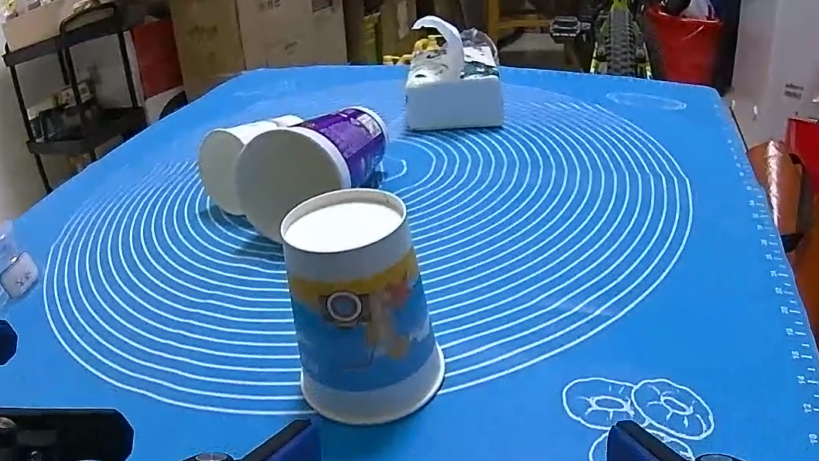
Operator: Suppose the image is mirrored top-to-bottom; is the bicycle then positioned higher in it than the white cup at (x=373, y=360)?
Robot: no
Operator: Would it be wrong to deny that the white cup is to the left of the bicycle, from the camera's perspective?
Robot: yes
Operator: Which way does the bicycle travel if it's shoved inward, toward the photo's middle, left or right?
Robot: left
